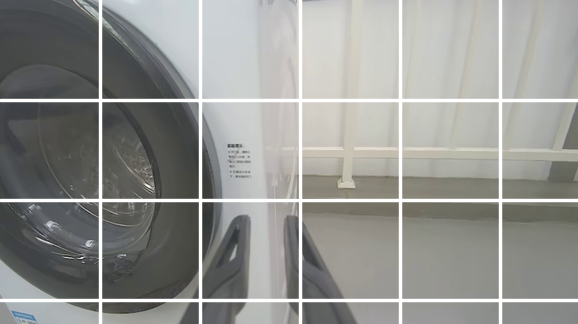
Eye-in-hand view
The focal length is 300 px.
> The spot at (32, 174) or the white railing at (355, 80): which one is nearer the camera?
Closer: the spot at (32, 174)
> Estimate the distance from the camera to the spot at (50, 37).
33.2 cm, roughly.
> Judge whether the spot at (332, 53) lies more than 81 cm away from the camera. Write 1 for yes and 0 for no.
1
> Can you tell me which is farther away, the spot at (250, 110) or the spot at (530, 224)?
The more distant is the spot at (530, 224).
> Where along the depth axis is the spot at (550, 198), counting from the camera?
121.1 cm, roughly.
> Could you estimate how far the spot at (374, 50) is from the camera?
It's about 128.9 cm away.
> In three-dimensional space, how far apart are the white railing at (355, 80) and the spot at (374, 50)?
13.9 cm or so.
